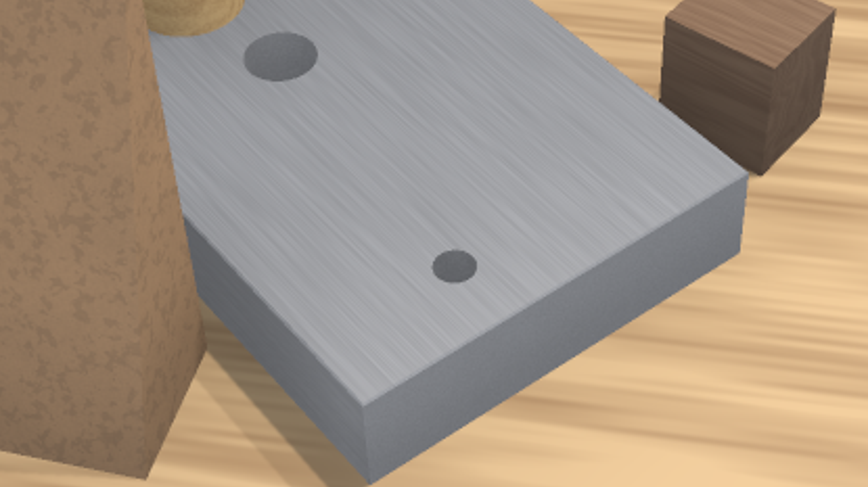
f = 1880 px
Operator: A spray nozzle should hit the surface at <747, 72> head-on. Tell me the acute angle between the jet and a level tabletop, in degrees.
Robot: 0
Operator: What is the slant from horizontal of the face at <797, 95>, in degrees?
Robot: 90
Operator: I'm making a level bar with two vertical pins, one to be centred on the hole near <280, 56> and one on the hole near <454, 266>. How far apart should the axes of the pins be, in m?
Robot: 0.08
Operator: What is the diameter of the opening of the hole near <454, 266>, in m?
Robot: 0.01
